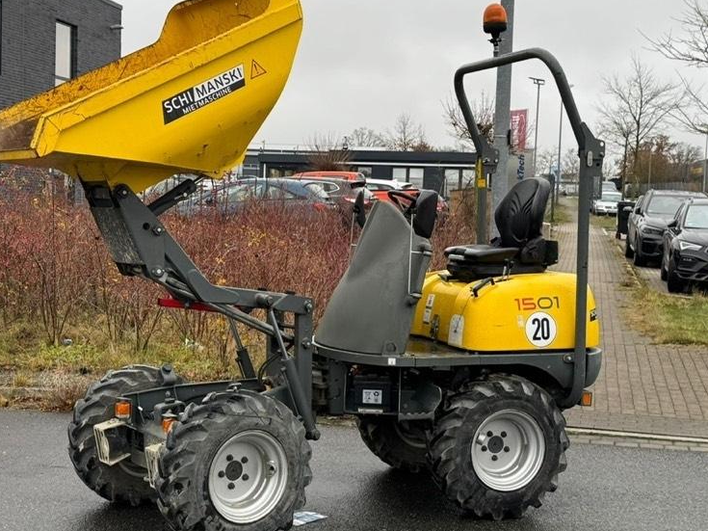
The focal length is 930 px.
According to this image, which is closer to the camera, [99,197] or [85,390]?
[99,197]

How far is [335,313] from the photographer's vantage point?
5.05 meters

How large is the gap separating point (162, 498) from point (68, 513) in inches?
41.4

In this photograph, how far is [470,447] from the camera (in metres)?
4.78

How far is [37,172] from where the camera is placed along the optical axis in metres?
11.4

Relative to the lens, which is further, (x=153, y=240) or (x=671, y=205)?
(x=671, y=205)

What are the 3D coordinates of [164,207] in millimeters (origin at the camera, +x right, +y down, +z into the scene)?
(-938, -286, 4549)

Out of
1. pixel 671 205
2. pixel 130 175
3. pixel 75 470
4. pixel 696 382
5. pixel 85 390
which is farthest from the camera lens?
pixel 671 205

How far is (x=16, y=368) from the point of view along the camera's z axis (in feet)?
26.9

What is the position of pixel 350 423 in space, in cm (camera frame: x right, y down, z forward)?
(-3, 116, 686)

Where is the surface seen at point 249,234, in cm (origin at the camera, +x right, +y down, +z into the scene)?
(-120, -35, 1059)

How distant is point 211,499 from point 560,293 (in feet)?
7.23

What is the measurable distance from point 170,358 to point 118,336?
0.85 m

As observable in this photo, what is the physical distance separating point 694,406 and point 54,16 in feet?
74.4

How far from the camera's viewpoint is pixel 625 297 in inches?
582

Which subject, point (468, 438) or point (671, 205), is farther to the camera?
point (671, 205)

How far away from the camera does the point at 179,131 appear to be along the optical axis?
4.17m

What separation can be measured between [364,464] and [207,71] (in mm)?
2808

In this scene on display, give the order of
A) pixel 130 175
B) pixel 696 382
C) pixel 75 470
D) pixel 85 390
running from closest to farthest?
pixel 130 175, pixel 75 470, pixel 85 390, pixel 696 382

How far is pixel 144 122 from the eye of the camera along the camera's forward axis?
406 centimetres

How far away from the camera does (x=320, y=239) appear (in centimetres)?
1132

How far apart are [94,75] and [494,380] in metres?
2.56

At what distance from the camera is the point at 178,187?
4562mm
